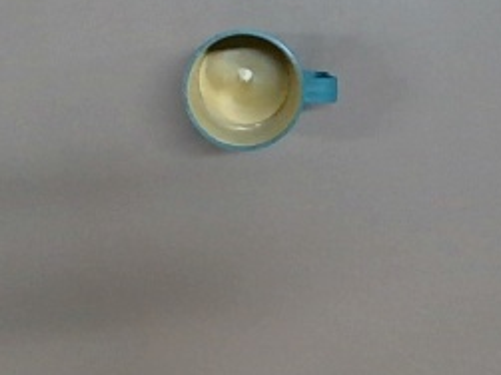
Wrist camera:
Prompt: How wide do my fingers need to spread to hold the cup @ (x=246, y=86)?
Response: Roughly 0.092 meters

